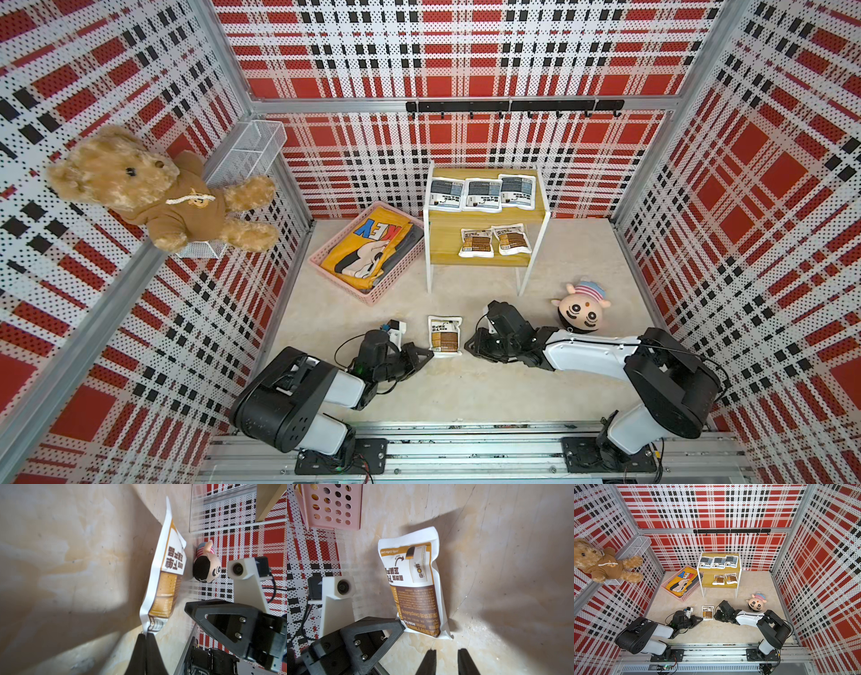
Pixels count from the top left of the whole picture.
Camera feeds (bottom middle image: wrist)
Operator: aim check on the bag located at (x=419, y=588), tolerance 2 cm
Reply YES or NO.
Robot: NO
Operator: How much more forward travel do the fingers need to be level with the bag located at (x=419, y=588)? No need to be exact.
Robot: 4 cm
